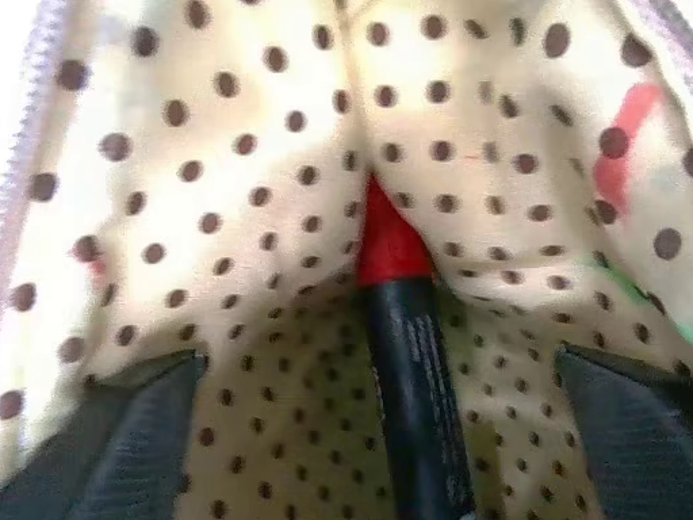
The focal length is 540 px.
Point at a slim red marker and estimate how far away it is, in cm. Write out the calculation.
Pixel: (409, 405)
Opposite edges: (383, 421), (456, 408)
Size in pixels = sqrt((456 - 383)^2 + (421 - 408)^2) = 74 px
Actual size ≈ 1.7 cm
Distance = focal length * actual size / size in pixels = 540 * 1.7 / 74 = 12.4 cm
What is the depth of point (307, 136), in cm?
9.7
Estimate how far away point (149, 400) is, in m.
0.076
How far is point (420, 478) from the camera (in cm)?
11.8
